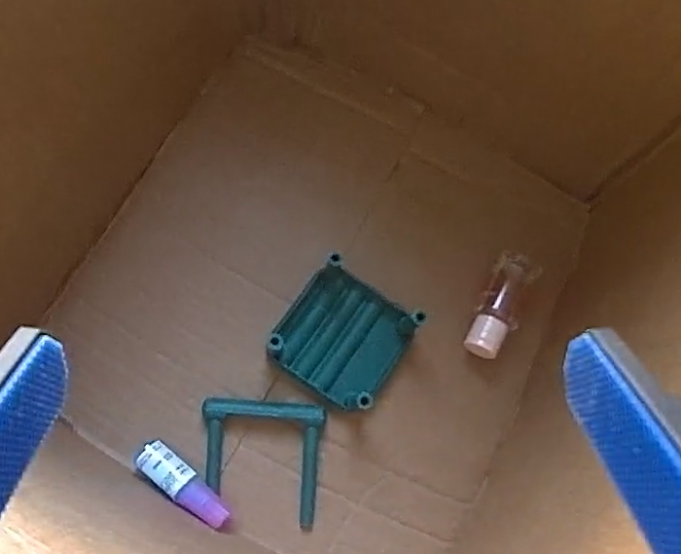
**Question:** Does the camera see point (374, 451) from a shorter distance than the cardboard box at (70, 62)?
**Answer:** no

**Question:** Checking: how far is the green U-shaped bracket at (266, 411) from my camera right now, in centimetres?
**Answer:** 31.9 centimetres

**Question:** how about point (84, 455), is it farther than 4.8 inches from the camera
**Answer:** yes

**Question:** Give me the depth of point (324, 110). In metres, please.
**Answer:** 0.370 metres

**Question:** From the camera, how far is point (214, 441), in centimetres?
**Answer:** 31.8 centimetres

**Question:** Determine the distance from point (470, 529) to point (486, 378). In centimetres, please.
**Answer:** 9.0 centimetres

